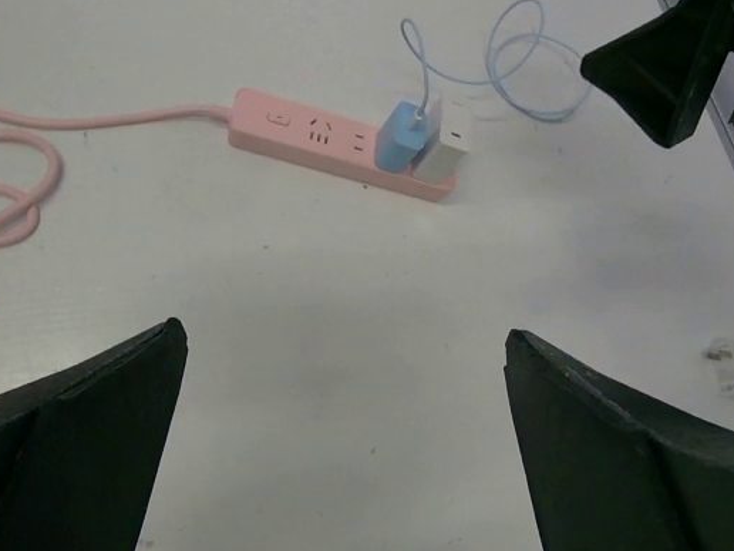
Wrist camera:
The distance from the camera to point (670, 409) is 0.09 metres.
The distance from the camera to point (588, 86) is 0.65 metres.
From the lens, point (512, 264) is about 0.52 metres away.
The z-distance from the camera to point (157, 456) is 0.13 metres.
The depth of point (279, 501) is 0.39 metres.
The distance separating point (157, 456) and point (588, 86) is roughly 0.66 metres.
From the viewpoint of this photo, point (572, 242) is 0.56 metres away.
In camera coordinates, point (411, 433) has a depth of 0.43 metres.
